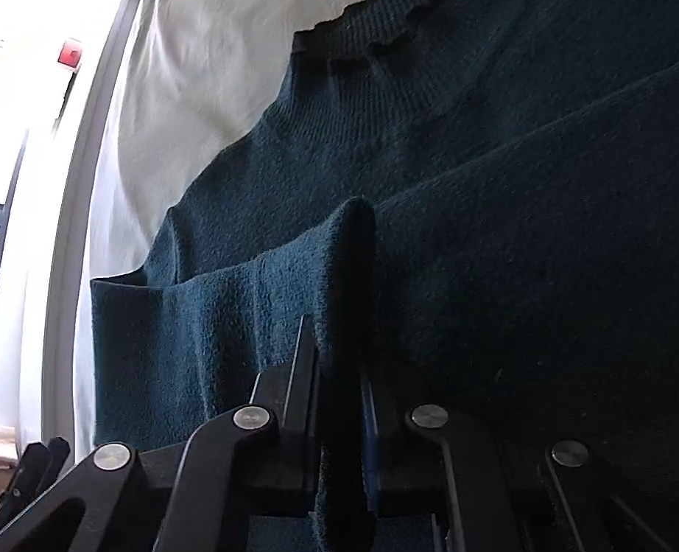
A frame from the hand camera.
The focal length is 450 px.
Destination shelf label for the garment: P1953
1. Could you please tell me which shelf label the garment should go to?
Shelf label P1953
2. Please tell me whether point (88, 113) or point (15, 44) is farther from the camera. Reply in plain English.
I think point (15, 44).
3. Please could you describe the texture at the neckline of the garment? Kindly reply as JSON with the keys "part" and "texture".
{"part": "neckline", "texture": "ribbed"}
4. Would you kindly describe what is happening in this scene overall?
A black gripper is holding a fold of a dark blue-green sweater. The garment is lying on a pale cloth surface, with a bright area visible along the left side.
5. distance from camera to point (283, 66) (centimetres)? Round it. Reply in plain English.
Roughly 28 cm from the viewpoint.
6. the sweater at (609, 179) vs the ribbed collar at (388, 24), which is further away
Reply in plain English.
The ribbed collar is more distant.
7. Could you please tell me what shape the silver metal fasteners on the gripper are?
The silver fasteners are round, like small flat discs.
